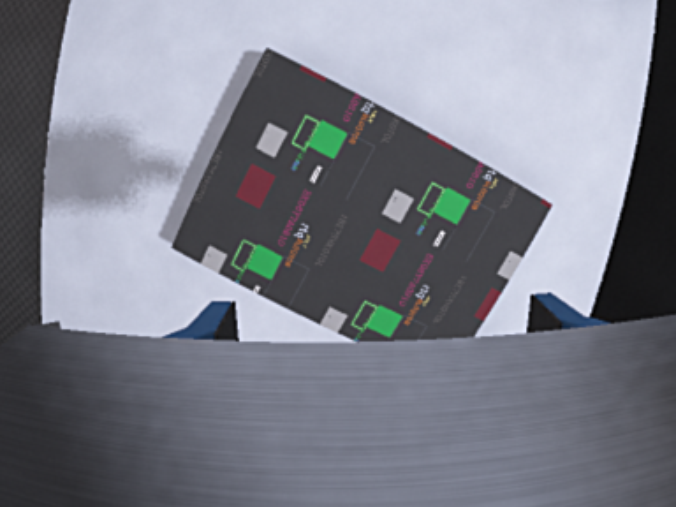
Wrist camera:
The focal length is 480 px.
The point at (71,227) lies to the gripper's left.
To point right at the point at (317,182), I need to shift 29 mm to the left and 7 mm up.
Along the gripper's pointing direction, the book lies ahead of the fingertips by 223 mm.
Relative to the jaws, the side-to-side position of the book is 3 mm to the left.
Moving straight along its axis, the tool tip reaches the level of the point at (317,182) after 223 mm.
